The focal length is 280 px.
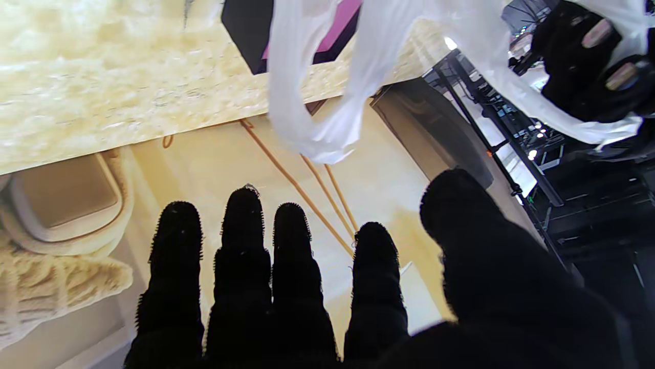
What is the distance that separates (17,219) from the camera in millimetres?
320

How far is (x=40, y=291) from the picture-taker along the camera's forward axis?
0.29 m

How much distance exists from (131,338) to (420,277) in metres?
0.52

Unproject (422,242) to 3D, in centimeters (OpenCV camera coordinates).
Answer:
(24.9, 13.7, 64.4)

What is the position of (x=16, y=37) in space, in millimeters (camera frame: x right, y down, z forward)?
(-231, -113, 210)

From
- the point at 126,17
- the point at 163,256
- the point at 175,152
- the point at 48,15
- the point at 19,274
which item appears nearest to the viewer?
the point at 163,256

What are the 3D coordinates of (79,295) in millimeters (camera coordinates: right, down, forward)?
(-264, 126, 309)

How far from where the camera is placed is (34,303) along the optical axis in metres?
0.29

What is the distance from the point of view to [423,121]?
89.7 centimetres

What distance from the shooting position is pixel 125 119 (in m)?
0.37

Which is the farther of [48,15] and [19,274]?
[19,274]

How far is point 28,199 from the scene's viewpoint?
337mm

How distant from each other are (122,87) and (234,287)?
33.2 centimetres

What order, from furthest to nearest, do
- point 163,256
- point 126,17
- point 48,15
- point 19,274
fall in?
point 19,274
point 126,17
point 48,15
point 163,256

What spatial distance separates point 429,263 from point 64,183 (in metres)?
0.67

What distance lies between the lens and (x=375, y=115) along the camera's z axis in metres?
0.80

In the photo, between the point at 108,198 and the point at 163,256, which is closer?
the point at 163,256

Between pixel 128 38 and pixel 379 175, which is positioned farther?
pixel 379 175

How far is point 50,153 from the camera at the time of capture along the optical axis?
1.151 feet

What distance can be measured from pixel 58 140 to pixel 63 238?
119mm

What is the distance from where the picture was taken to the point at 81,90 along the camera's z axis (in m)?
0.29

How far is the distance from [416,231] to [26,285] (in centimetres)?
65.3

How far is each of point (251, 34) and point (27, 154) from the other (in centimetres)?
31.2
